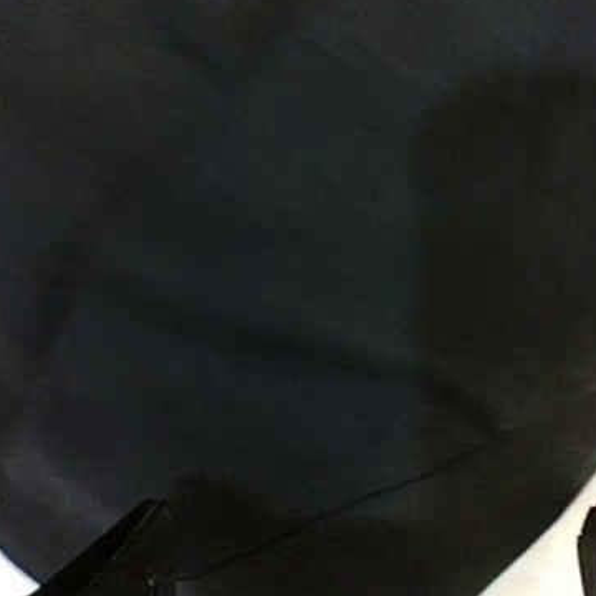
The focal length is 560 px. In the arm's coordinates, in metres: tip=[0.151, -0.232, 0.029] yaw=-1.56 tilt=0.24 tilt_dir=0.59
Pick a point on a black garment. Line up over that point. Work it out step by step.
Black garment: at (305, 197)
Where the gripper would land: (388, 490)
Offset right in the image ~ -0.014 m
Offset up in the image ~ 0.058 m
Image right, in the arm's axes = (cos(yaw), sin(yaw)) = (cos(-1.56), sin(-1.56)) = (0.011, -1.000)
Image up, in the arm's axes = (-sin(yaw), cos(yaw)) = (1.000, 0.011)
Move = offset right * image right + offset up * image up = -0.014 * (0.011, -1.000) + 0.058 * (1.000, 0.011) = (0.058, 0.015) m
Goal = tip + move = (0.151, -0.232) + (0.058, 0.015) = (0.209, -0.217) m
Length of the move = sqrt(0.058**2 + 0.015**2) = 0.060 m
Lined up to begin with (within 0.02 m)? 0.060 >= 0.02, so no
